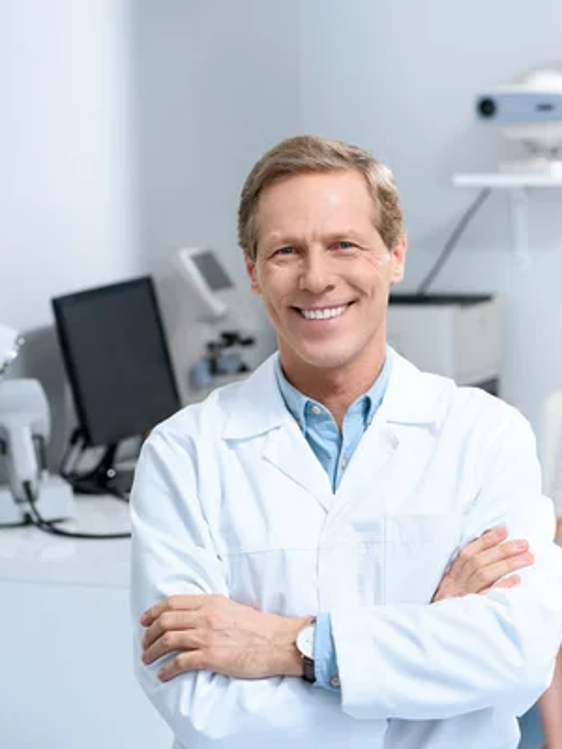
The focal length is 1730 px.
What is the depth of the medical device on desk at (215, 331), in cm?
365.2
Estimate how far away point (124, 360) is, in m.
3.320
